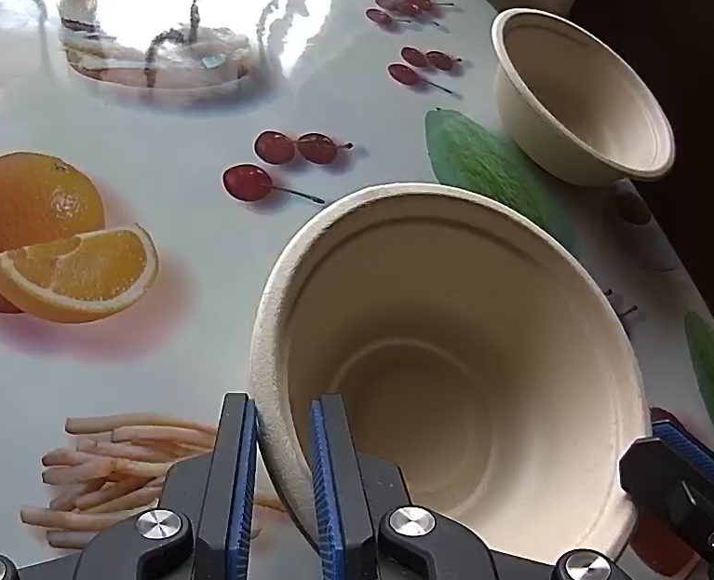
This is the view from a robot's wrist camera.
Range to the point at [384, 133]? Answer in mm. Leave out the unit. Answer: 274
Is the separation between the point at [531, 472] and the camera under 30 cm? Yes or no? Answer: yes
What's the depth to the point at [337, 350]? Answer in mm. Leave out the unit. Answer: 176
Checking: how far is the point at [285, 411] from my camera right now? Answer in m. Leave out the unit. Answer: 0.125
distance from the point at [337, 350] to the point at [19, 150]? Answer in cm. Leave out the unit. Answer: 13.6
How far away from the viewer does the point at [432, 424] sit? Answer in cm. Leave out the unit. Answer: 19.2
